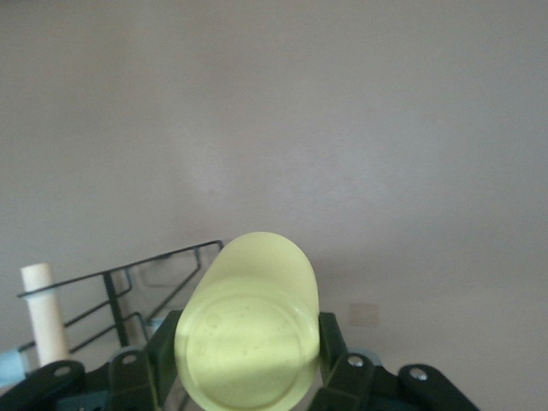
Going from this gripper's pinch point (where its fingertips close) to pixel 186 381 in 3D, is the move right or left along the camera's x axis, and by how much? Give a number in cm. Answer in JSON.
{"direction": "left", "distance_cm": 2.6}

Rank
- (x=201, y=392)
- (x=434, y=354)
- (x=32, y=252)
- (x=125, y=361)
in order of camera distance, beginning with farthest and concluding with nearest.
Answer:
1. (x=32, y=252)
2. (x=434, y=354)
3. (x=201, y=392)
4. (x=125, y=361)

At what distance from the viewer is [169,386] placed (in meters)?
0.131

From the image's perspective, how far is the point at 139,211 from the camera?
359mm

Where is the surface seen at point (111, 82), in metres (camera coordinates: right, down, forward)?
(-0.184, -0.139, 0.369)

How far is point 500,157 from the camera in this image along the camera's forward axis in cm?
33.1

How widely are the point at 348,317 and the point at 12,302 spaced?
1.210 feet

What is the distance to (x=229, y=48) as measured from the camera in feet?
1.178

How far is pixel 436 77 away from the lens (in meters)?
0.339

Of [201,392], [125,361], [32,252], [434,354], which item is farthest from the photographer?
[32,252]

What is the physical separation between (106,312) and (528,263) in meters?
0.438

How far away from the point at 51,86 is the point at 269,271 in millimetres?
377

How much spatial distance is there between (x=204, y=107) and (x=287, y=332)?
0.947 ft

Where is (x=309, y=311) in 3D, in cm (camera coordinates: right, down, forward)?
(1.4, 4.3, 13.7)

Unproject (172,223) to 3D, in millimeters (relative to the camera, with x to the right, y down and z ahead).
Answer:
(-111, 18, 356)

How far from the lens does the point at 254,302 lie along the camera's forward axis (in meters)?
0.131

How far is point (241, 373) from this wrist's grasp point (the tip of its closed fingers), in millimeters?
32

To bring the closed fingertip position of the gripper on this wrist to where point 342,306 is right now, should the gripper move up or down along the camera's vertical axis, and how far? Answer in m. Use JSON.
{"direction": "down", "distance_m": 0.042}

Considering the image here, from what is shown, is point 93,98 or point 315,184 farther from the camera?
point 93,98

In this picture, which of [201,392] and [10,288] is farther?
[10,288]

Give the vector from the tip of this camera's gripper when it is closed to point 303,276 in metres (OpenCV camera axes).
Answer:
(0.025, -0.024, 0.007)

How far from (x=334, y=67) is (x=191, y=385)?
0.323 metres

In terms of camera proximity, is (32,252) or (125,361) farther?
(32,252)

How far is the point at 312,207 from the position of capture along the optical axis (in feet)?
1.130

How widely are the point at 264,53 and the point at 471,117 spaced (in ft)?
0.740

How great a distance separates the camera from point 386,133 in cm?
34.1

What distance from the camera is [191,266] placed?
1.152 ft
